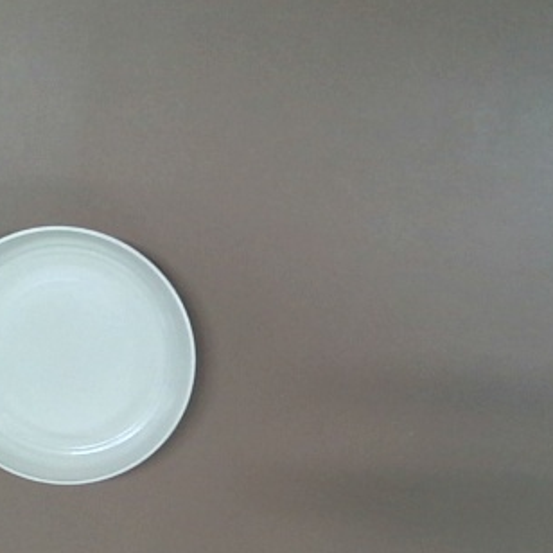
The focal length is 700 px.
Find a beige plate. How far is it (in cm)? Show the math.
Location: (63, 354)
Endpoints: (62, 227), (62, 483)
Apparent size = 483 − 227 = 256 px
Actual size ≈ 20.1 cm
Depth = focal length × actual size / apparent size = 700 × 20.1 / 256 = 55.0 cm
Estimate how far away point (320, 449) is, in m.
0.563
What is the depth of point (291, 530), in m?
0.579
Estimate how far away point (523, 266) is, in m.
0.528
